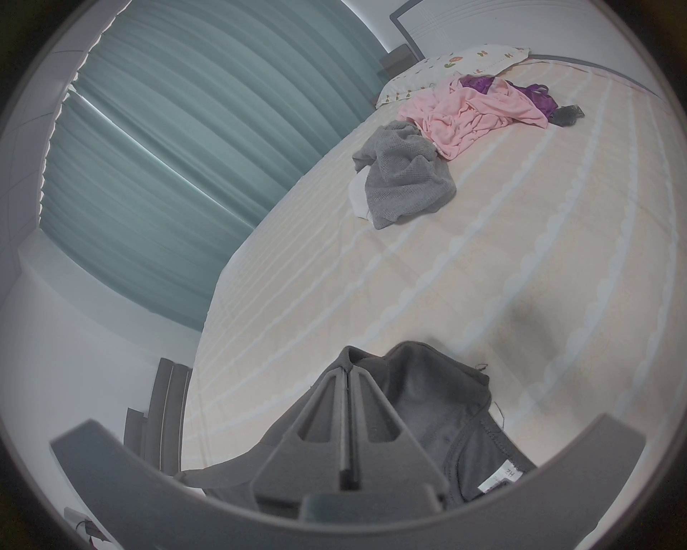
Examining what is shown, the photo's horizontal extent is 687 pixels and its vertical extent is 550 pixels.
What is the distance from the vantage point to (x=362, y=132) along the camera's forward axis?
28.56 inches

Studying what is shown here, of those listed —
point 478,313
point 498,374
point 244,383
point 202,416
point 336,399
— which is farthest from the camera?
point 202,416

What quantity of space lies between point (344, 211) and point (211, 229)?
1441mm

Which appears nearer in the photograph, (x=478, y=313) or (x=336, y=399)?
(x=336, y=399)

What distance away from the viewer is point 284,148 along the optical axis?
1.110 m

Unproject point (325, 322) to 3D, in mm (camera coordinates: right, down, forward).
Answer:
(-27, 71, 272)

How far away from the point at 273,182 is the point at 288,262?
3.516 ft

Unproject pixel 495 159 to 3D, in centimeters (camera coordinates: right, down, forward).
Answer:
(23.2, -17.6, 20.5)

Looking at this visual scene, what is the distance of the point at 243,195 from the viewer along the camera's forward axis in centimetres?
122.3

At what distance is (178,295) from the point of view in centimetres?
157.2

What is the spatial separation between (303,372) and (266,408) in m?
0.108

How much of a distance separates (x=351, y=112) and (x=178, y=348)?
287.5 centimetres

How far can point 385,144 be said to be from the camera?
0.765ft

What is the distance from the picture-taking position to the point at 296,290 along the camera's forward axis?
0.371 meters

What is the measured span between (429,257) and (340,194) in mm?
349

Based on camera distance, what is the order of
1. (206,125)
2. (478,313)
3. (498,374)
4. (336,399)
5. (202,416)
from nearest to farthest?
(336,399)
(498,374)
(478,313)
(202,416)
(206,125)

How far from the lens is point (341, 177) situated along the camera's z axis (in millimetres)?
551

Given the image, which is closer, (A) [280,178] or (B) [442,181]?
(B) [442,181]

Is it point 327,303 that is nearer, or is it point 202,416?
point 327,303

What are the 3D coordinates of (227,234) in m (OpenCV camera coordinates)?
(-0.974, -0.336, 1.381)

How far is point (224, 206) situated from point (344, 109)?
1142 mm

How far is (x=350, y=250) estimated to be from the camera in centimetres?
31.9

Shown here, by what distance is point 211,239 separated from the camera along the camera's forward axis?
4.472 ft
